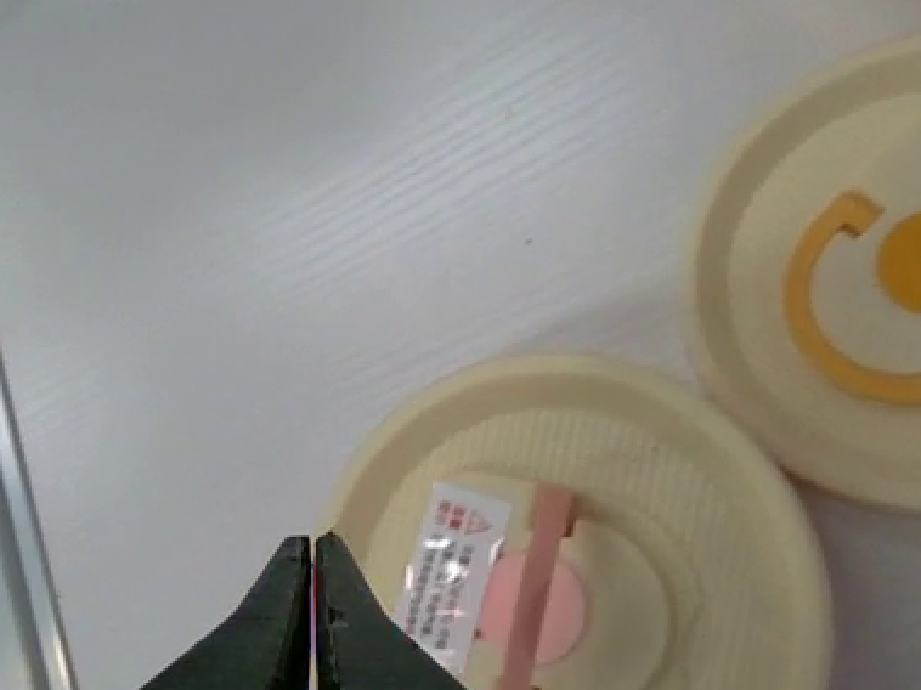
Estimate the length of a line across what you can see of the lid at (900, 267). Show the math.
Actual size ≈ 11.0 cm
Opposite edges: (900, 44), (900, 506)
Size in pixels = 506 - 44 = 462 px
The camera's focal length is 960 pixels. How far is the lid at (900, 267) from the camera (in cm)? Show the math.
Depth = focal length × actual size / size in pixels = 960 × 11.0 / 462 = 22.9 cm
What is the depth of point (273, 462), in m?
0.317
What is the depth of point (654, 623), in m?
0.197
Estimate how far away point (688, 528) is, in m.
0.199
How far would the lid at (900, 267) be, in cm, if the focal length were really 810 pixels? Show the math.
Depth = focal length × actual size / size in pixels = 810 × 11.0 / 462 = 19.3 cm
